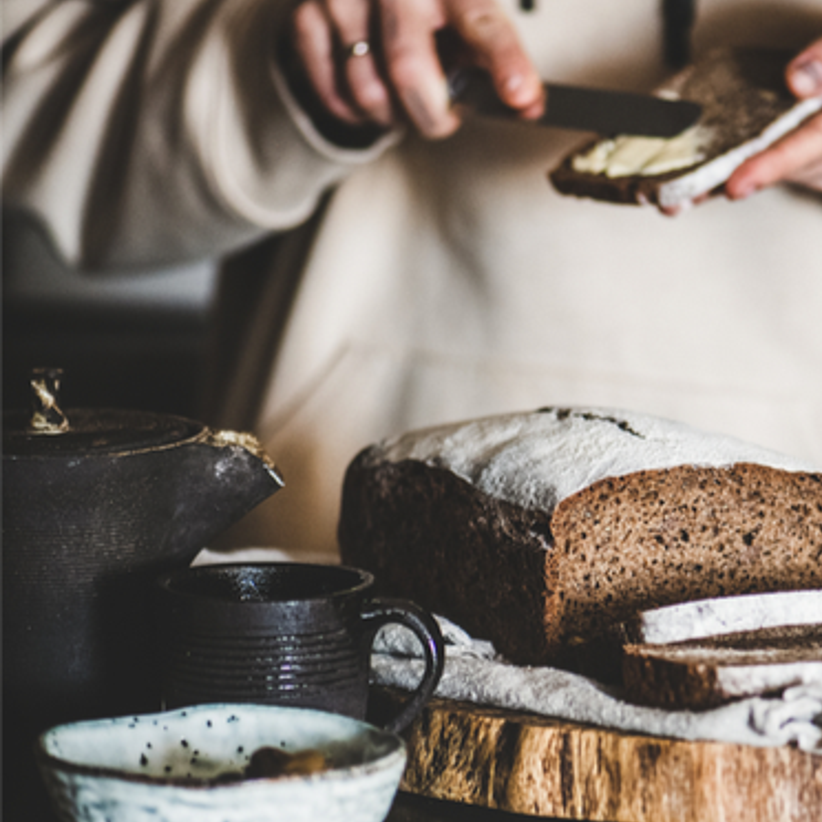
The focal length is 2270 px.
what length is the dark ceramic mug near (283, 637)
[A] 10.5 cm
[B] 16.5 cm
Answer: A
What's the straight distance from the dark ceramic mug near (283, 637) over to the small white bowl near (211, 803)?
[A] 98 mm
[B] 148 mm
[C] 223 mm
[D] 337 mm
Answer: A
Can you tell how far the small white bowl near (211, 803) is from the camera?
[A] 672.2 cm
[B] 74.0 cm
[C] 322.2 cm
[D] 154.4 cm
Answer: B
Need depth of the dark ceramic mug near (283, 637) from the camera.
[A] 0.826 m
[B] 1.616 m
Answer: A
